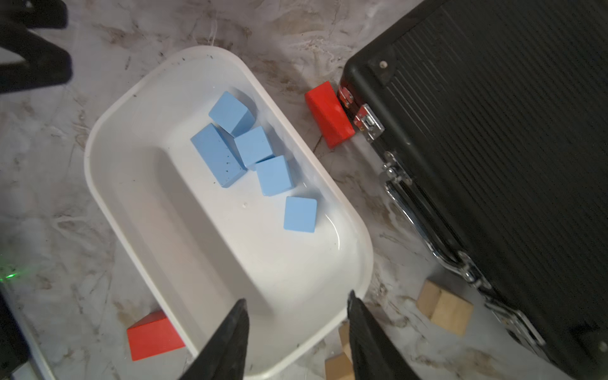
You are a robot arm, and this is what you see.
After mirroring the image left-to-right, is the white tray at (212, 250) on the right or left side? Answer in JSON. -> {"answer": "right"}
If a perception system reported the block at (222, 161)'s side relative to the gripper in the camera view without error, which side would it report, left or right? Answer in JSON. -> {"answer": "left"}
